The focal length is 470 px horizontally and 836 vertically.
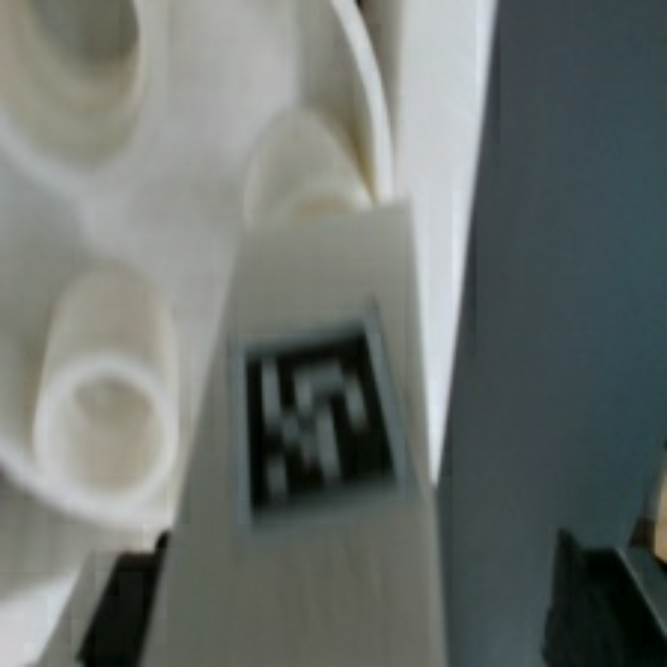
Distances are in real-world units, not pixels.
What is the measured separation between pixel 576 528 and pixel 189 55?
25.2 cm

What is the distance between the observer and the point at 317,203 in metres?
0.11

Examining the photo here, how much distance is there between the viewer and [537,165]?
16.4 cm

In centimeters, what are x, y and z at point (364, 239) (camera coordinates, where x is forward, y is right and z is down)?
(9.3, 0.5, -1.0)

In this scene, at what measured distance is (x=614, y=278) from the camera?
198 millimetres

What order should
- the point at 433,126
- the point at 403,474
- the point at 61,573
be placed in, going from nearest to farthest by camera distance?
the point at 403,474 < the point at 433,126 < the point at 61,573

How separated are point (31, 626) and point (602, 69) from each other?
0.21 m

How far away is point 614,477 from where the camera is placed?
0.848 ft

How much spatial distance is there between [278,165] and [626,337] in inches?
6.91

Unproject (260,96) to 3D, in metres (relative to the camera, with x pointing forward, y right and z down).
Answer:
(0.120, -0.020, -0.033)

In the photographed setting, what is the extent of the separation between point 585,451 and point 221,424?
223 mm

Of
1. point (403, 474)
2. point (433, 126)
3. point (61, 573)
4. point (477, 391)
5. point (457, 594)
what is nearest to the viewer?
point (403, 474)

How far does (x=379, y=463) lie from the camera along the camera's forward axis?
6.9cm

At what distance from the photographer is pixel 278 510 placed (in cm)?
6.6

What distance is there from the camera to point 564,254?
0.605 ft

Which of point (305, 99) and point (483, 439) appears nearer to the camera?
point (305, 99)

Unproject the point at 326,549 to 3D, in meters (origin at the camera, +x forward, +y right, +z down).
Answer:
(0.063, -0.002, 0.017)

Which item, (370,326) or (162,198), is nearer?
(370,326)

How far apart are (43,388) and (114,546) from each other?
36 mm

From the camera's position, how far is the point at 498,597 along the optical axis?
274 mm

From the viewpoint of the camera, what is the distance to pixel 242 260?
0.300 ft

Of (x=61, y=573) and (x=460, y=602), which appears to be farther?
(x=460, y=602)

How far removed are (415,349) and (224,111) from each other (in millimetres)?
67
